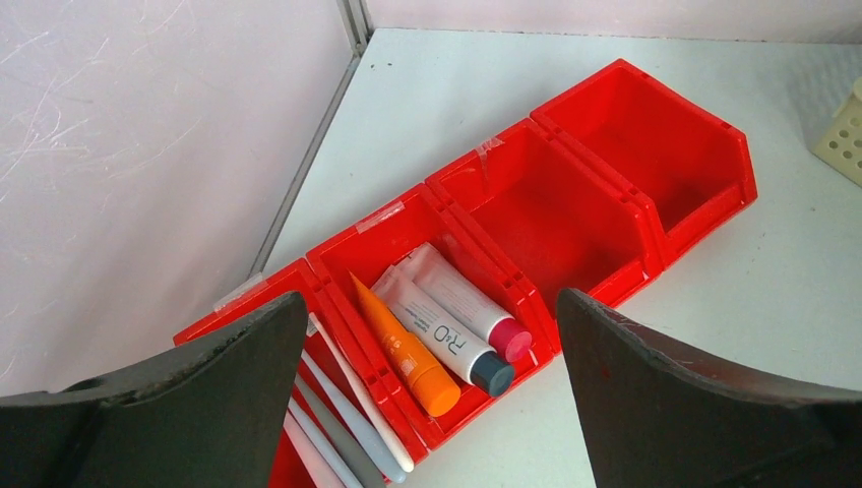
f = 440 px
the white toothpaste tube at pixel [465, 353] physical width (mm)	30
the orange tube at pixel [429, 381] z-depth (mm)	309
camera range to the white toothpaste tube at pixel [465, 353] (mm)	313
